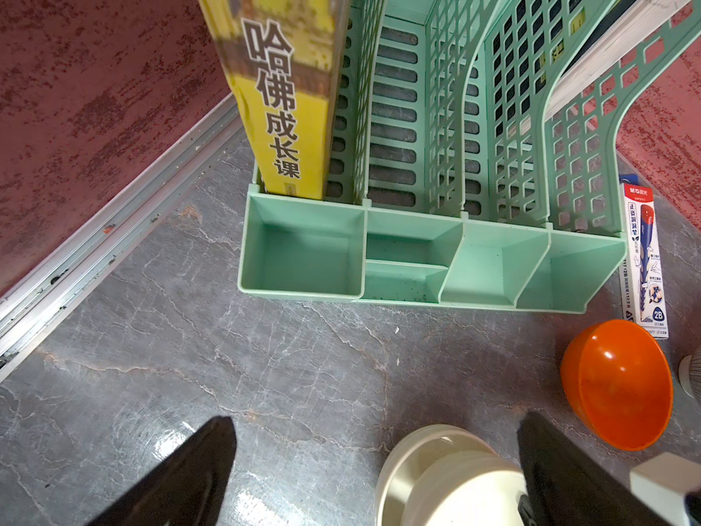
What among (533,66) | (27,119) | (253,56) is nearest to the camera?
(253,56)

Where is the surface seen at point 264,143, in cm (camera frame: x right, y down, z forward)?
(-4.3, -5.7, 15.5)

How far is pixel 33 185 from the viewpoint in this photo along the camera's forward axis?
25.4 cm

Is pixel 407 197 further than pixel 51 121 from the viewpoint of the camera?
Yes

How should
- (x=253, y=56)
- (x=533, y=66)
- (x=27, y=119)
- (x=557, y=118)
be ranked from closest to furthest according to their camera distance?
(x=253, y=56), (x=27, y=119), (x=533, y=66), (x=557, y=118)

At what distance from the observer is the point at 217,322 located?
27.9cm

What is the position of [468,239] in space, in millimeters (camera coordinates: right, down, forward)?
(114, -21, 274)

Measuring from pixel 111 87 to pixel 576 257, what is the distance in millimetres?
455

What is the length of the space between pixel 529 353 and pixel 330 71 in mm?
337

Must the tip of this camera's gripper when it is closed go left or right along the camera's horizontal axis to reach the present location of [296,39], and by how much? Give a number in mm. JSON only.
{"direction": "left", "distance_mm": 25}

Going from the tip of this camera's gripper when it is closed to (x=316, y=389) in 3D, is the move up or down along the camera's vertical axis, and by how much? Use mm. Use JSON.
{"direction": "down", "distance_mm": 60}

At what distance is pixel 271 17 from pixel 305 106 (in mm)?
35

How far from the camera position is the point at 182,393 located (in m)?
0.267

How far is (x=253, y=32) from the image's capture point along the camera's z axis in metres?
0.095

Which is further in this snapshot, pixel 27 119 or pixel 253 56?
pixel 27 119

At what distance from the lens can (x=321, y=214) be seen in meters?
0.237

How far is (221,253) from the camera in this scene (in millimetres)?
288

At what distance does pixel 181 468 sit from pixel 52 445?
270 millimetres

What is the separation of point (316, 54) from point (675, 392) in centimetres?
53.0

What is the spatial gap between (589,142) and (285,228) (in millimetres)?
326

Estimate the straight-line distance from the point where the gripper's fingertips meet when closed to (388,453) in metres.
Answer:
0.222

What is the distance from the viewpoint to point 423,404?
0.955ft

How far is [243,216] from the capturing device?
0.296 meters

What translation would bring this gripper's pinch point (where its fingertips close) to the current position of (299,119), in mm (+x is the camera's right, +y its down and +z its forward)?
(-30, -109, 37)

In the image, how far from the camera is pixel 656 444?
0.325 metres

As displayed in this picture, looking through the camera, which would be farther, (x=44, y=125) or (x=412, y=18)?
(x=412, y=18)

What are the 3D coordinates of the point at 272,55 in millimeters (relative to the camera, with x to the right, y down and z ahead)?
(-26, -66, 103)
